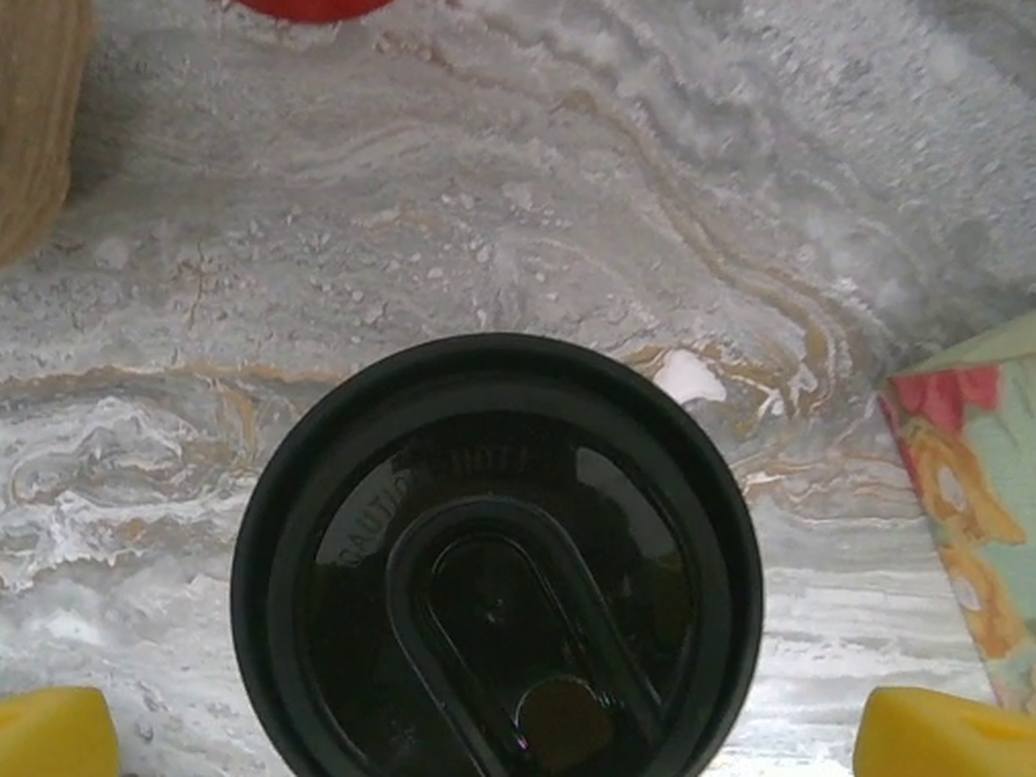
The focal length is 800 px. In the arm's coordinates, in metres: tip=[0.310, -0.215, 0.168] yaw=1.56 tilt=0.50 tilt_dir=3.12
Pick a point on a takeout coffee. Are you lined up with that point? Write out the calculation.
Takeout coffee: pixel (498, 596)
Going straight down, the gripper lands at: (480, 670)
Offset right in the picture ≈ 0.003 m
Offset up in the picture ≈ 0.011 m
Picture right, in the arm's axes = (cos(yaw), sin(yaw)) = (cos(1.56), sin(1.56)) = (0.011, 1.000)
Picture up, in the arm's axes = (-sin(yaw), cos(yaw)) = (-1.000, 0.011)
Move = offset right × picture right + offset up × picture up = 0.003 × (0.011, 1.000) + 0.011 × (-1.000, 0.011) = (-0.011, 0.003) m
New position = tip + move = (0.310, -0.215) + (-0.011, 0.003) = (0.299, -0.212) m
Distance to move = √((-0.011)² + 0.003²) = 0.011 m
Lined up (within 0.02 m)? 0.011 < 0.02, so yes
